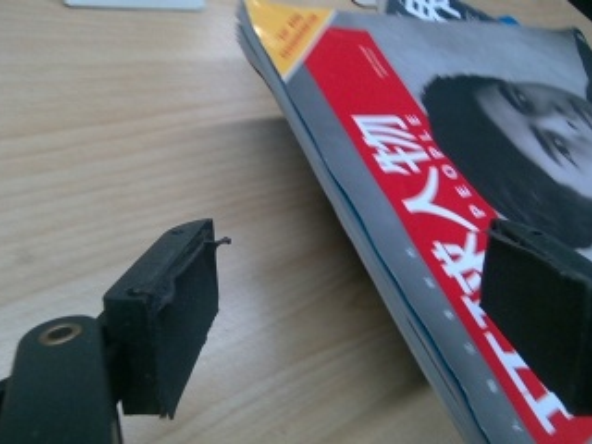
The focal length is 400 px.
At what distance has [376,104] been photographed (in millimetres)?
175

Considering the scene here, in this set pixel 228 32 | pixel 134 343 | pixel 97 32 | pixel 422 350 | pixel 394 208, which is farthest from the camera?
pixel 228 32

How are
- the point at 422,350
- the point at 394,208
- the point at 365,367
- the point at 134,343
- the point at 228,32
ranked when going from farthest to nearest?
the point at 228,32 → the point at 365,367 → the point at 394,208 → the point at 422,350 → the point at 134,343

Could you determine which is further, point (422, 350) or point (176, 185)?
point (176, 185)

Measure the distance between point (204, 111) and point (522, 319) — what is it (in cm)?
18.9

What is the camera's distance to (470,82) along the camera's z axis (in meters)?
0.209

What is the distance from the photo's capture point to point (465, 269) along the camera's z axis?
0.467 ft

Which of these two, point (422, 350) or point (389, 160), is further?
point (389, 160)

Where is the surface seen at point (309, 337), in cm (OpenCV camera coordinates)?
(0.6, 5.0, 17.2)

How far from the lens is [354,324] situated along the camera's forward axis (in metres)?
0.181

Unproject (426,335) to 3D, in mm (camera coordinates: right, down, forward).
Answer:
(41, 35, 123)

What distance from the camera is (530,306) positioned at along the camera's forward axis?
0.262 ft

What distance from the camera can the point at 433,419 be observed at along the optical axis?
0.169 meters

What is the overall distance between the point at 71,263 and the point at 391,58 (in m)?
0.172

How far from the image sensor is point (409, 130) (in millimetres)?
173

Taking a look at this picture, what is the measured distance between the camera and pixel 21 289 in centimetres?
15.0

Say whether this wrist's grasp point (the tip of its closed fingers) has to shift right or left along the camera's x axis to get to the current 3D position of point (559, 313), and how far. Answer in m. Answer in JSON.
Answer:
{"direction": "right", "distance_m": 0.036}

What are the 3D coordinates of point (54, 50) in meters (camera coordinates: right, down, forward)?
(-0.127, -0.090, 0.214)

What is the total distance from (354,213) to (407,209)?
23 mm

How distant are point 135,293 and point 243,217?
12.7cm

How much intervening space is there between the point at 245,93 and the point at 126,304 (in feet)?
0.643

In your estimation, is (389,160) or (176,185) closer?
(389,160)

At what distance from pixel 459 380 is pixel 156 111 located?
0.614ft

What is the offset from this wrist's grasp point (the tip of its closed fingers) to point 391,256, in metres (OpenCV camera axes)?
(0.019, 0.004, 0.022)

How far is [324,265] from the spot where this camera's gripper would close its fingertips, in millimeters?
81

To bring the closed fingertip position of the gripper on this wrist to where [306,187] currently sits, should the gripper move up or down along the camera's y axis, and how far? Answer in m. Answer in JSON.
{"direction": "up", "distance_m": 0.026}

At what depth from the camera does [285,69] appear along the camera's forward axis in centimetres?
16.6
